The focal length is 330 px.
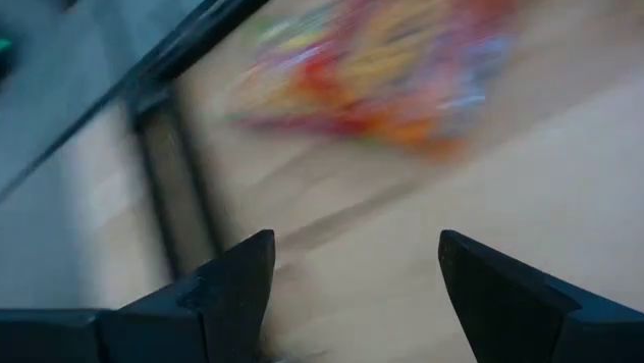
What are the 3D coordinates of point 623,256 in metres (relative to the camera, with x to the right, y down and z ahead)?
(0.173, 0.043, 0.186)

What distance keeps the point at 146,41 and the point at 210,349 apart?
437 mm

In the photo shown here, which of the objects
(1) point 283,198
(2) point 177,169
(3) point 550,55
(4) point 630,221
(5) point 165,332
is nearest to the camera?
(5) point 165,332

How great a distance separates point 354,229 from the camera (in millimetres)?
254

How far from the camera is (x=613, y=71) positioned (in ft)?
0.67

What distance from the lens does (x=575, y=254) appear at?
19.5 cm

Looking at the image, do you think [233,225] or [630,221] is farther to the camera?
[233,225]

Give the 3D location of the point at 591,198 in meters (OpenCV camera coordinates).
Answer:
(0.164, 0.010, 0.197)

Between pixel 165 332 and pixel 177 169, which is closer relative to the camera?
pixel 165 332

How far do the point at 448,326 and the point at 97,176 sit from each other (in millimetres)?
408

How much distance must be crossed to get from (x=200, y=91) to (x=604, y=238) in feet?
1.17

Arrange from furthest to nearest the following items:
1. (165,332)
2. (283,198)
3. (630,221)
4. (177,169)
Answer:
(177,169), (283,198), (630,221), (165,332)

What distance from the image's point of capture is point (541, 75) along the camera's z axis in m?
0.22

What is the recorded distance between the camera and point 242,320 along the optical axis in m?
0.08

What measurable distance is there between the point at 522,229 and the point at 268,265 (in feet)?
0.60

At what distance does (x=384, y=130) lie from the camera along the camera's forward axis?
0.800 ft

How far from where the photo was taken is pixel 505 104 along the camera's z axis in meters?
0.23

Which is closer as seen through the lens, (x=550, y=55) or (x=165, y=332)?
(x=165, y=332)

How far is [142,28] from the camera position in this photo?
1.334 feet

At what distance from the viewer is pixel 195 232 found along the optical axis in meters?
0.32

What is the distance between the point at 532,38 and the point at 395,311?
213mm

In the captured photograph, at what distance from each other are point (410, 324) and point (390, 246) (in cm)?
5.5

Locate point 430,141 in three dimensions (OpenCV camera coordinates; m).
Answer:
(0.078, -0.029, 0.236)
